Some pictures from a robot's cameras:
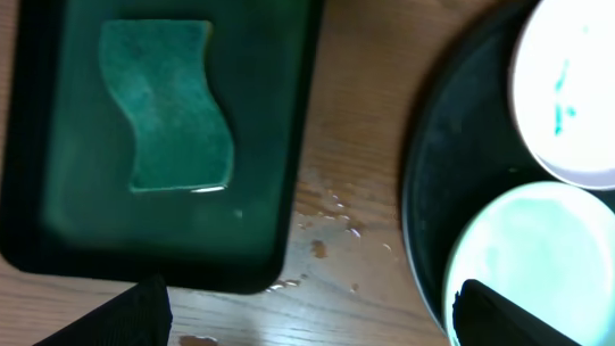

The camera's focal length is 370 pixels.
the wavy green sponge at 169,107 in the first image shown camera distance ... 25 cm
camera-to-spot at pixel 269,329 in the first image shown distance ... 31 cm
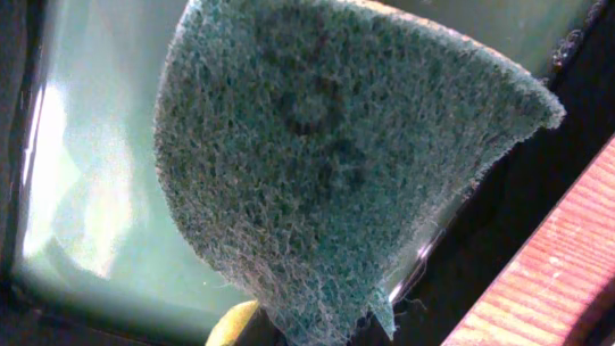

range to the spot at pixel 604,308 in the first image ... 32 cm
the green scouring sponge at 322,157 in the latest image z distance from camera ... 6 cm
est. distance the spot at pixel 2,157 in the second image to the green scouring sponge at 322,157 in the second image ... 14 cm
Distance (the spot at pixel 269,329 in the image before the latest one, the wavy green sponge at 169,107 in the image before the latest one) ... 19 cm
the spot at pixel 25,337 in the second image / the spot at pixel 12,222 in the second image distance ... 5 cm
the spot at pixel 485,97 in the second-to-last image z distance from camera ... 30 cm
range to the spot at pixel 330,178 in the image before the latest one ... 30 cm
